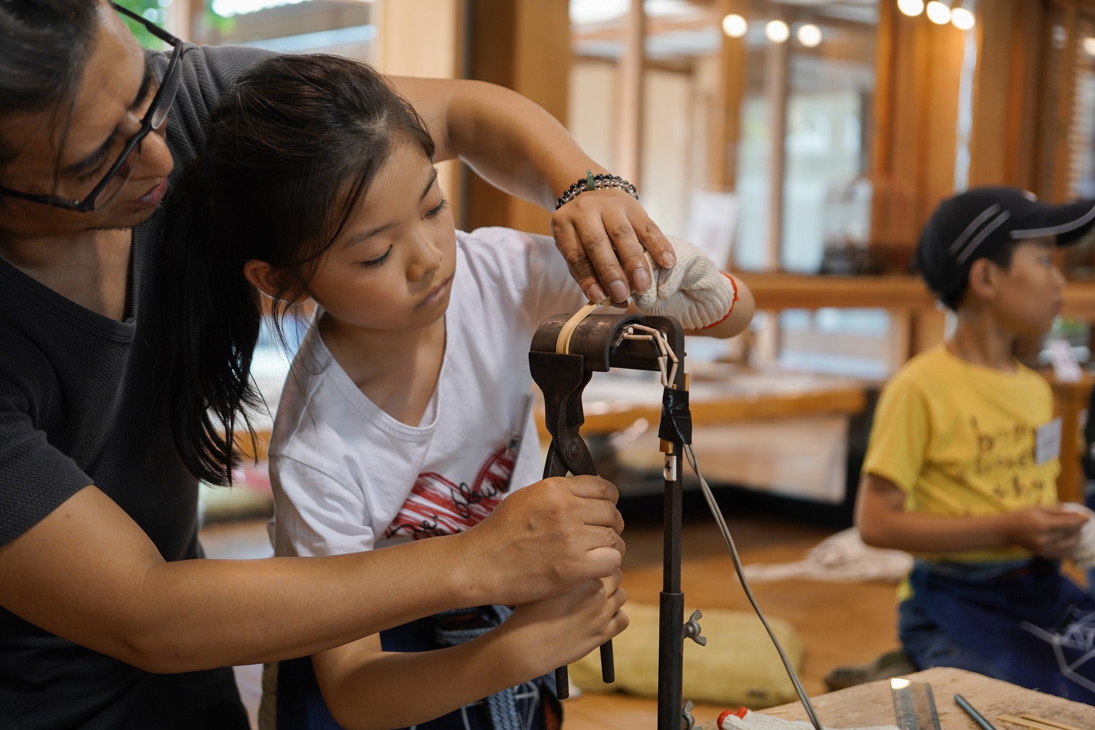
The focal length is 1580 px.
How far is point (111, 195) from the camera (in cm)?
124.7
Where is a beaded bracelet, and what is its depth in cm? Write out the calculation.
Position in the image: (594, 185)
Endpoints: (559, 195), (628, 182)
Apparent span = sqrt((628 - 559)^2 + (195 - 182)^2) = 70 px
Actual span ≈ 6.2 cm
Depth = focal length * actual span / apparent span = 1580 * 6.2 / 70 = 139.9 cm
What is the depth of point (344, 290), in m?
1.344
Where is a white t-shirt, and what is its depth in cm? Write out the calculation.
Position in the image: (457, 427)
Endpoints: (284, 555), (565, 263)
Apparent span = sqrt((565 - 284)^2 + (555 - 263)^2) = 405 px
Actual span ≈ 37.2 cm
Depth = focal length * actual span / apparent span = 1580 * 37.2 / 405 = 145.1 cm
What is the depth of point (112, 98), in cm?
122.3
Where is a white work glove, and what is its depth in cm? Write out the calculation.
Position in the image: (687, 288)
Endpoints: (652, 277), (736, 300)
Apparent span = sqrt((736 - 652)^2 + (300 - 277)^2) = 87 px
Actual span ≈ 7.4 cm
Depth = focal length * actual span / apparent span = 1580 * 7.4 / 87 = 134.4 cm
